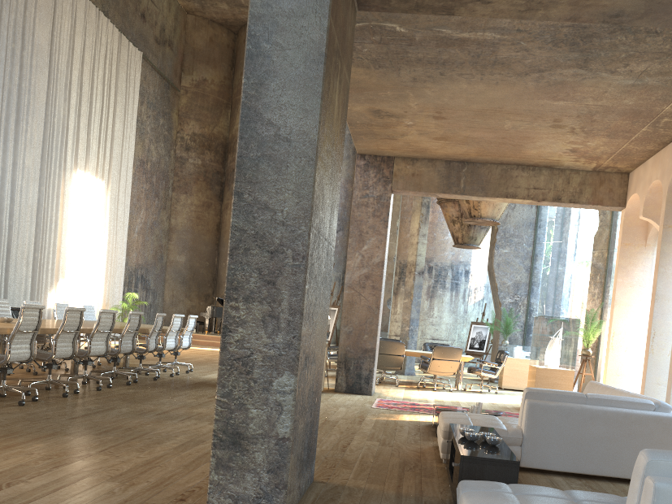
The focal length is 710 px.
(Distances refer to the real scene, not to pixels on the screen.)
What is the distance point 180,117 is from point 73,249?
919cm

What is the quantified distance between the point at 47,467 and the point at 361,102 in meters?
6.02

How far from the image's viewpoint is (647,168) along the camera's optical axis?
10390 millimetres

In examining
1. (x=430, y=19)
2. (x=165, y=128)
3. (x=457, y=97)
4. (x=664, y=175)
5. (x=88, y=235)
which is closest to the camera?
(x=430, y=19)

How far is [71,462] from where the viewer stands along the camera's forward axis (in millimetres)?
4765

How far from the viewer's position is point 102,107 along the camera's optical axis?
2028 cm

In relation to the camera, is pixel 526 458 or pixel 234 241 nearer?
pixel 234 241

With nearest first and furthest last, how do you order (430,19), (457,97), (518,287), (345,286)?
(430,19), (457,97), (345,286), (518,287)

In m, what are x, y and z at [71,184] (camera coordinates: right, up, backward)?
(-6.67, 1.65, -18.65)

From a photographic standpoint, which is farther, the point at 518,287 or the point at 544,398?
the point at 518,287

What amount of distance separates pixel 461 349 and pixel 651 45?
306 inches

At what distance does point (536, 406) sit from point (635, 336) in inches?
234

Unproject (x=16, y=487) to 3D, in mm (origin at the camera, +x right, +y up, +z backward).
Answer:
(-1856, -1358, -4026)

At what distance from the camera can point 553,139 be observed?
32.4 feet

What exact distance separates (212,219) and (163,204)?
225 centimetres

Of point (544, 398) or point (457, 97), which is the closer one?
point (544, 398)

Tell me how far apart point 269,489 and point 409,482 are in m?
1.63

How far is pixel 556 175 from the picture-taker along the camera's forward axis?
37.4 feet

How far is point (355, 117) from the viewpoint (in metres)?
9.82

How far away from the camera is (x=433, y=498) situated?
4634 mm

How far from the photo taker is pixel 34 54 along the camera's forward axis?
664 inches

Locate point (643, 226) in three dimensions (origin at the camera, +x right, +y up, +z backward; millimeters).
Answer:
(4792, 389, -11234)

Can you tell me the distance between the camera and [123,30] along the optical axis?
21814 millimetres
